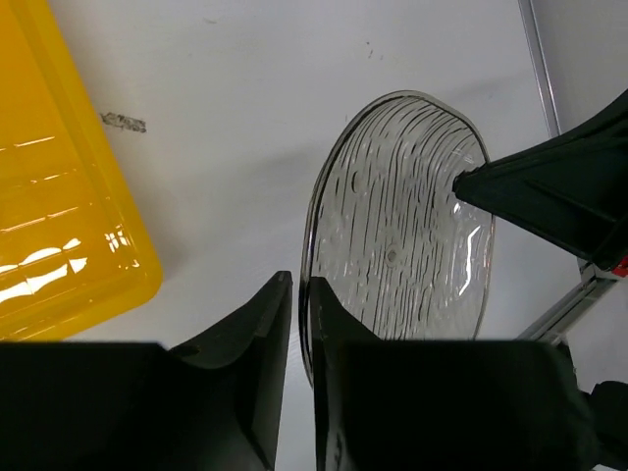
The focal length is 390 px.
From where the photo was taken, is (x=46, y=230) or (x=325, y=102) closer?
(x=46, y=230)

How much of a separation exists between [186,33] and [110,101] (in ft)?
0.282

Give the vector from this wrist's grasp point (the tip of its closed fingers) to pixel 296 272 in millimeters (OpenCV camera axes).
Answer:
(-10, 14, 209)

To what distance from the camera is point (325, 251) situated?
17.0 centimetres

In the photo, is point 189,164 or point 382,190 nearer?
point 382,190

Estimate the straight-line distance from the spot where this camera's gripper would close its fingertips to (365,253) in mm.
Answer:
49

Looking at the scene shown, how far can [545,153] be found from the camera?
0.202 metres

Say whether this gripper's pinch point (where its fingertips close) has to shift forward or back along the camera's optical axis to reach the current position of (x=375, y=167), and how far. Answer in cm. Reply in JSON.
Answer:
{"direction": "forward", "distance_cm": 3.7}

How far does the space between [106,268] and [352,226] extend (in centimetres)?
20.0

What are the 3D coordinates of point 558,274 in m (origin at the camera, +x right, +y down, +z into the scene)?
(0.371, 0.053, 0.579)

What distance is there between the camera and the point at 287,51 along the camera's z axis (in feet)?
1.176

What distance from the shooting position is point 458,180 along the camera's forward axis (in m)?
0.219

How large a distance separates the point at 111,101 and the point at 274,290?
246 millimetres

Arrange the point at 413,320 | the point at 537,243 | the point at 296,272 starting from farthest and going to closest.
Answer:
the point at 537,243, the point at 296,272, the point at 413,320

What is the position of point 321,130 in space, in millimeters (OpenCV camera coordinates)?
(7, -106, 375)

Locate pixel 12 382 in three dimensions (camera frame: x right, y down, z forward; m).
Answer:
(-0.025, 0.012, 0.032)

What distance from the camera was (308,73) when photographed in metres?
0.369

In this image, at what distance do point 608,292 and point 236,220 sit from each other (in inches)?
25.38

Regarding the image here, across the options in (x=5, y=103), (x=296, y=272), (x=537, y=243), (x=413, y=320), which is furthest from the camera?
(x=537, y=243)

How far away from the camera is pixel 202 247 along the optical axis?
317 millimetres

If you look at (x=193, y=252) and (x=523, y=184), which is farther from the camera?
(x=193, y=252)

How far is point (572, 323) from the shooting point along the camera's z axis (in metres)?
0.578

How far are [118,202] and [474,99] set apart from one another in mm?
440

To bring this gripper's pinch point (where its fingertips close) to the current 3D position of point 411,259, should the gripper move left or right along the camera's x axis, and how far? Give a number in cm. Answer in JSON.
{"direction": "right", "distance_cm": 5.9}

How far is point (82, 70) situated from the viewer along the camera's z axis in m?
0.276

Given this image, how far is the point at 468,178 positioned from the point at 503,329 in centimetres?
37.2

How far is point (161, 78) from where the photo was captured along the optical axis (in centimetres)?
30.3
